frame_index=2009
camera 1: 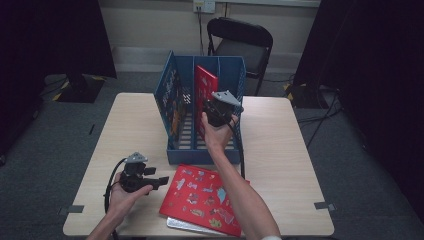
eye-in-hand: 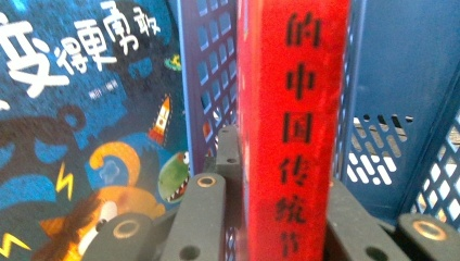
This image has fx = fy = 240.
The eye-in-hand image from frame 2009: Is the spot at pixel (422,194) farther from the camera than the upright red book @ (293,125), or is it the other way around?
It would be the spot at pixel (422,194).
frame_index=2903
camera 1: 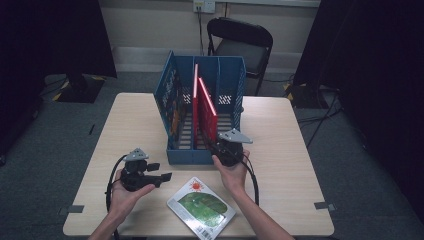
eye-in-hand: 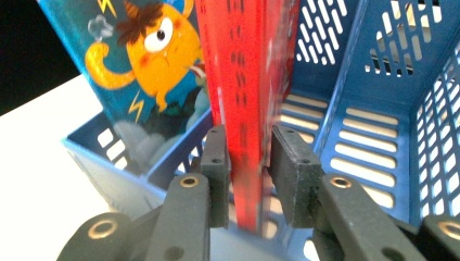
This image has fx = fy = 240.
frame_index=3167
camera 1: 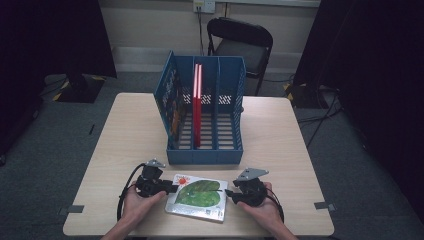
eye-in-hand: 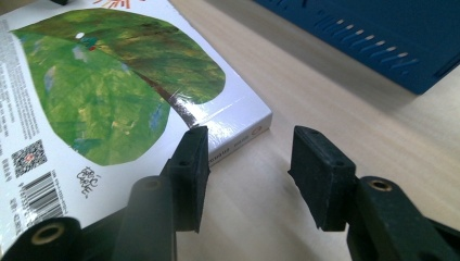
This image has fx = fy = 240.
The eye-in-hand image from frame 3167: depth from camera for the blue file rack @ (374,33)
Around 5.1 inches.
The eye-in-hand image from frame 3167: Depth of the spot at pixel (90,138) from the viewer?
Somewhere near 4.0 inches.
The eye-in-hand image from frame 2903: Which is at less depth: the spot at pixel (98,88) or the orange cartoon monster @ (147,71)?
The nearer one is the spot at pixel (98,88).
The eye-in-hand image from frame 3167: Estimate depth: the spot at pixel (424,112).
Roughly 5.2 inches from the viewpoint.
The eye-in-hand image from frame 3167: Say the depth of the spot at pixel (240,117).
It's roughly 4.8 inches from the lens.
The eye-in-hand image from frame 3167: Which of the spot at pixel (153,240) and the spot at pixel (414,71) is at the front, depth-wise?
The spot at pixel (153,240), it seems.
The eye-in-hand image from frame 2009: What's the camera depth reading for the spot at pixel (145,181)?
Roughly 7.6 inches from the viewpoint.
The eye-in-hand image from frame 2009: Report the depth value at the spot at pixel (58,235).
5.4 inches or so.
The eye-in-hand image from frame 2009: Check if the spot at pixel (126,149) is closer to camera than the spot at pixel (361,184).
Yes
